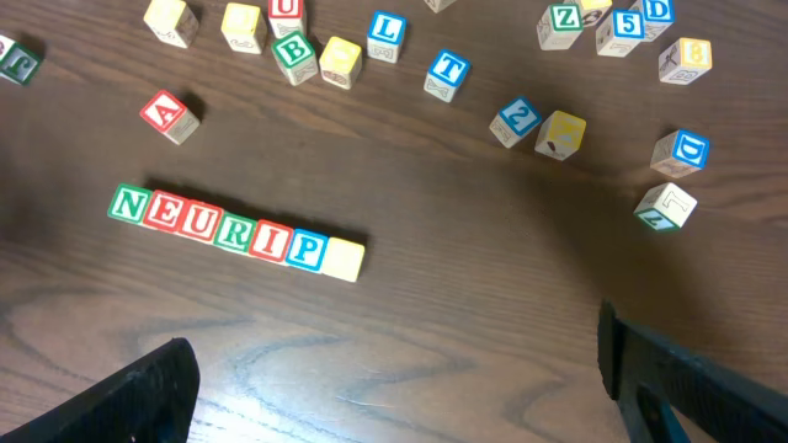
[request] Tell me the sideways distance I'd have to cover to line up with the ball-picture cube at (515, 121). Give it in mm. Number only. Count left as positive.
[reply] -109
[request] How far must the end effector move forward until its tips are level with the block at (666, 207) (mm)? Number only.
[reply] 249
[request] I need to center on the block at (666, 207). Shift left or right?
[reply] right
[request] How far must I push the gripper forward so the fingertips line up with the ball-picture cube at (515, 121) (mm)? Number only.
[reply] 288
